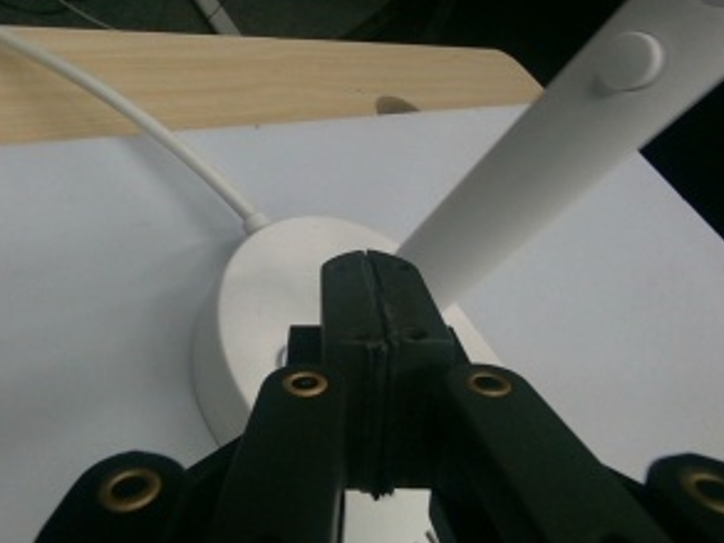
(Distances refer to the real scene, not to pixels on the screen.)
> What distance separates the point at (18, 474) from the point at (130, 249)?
It comes to 8.1 cm.
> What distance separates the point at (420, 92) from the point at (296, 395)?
It comes to 38.0 cm.
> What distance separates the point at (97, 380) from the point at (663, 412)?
It comes to 27.7 cm.
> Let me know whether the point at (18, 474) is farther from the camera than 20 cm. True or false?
false
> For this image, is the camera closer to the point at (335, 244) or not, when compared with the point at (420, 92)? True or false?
true
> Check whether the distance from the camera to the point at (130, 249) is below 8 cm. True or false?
false
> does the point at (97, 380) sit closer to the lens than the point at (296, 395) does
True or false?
false
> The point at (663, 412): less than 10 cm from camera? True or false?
false
